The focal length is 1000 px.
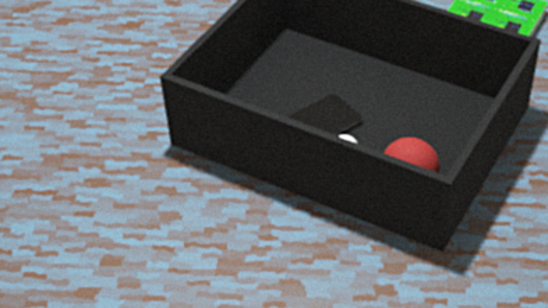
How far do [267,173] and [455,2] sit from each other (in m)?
0.46

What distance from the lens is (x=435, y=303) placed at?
1154 millimetres

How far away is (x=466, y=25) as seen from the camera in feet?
4.40

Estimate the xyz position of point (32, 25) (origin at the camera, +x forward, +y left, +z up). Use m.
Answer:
(1.563, 0.367, 0.196)

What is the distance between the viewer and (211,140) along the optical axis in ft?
4.29

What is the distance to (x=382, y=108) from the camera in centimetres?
139.3

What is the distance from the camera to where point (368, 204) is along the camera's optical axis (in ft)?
4.01

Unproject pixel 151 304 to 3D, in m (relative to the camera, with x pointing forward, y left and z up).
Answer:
(1.174, 0.141, -0.174)

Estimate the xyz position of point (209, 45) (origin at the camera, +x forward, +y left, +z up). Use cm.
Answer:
(134.3, 8.5, 14.5)

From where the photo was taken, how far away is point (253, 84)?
144.0 cm

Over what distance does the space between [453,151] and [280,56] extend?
0.31 metres

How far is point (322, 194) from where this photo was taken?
125.9cm

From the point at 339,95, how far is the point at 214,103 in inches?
9.12

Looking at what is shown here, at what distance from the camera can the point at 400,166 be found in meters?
1.15

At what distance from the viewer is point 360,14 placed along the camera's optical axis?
56.32 inches
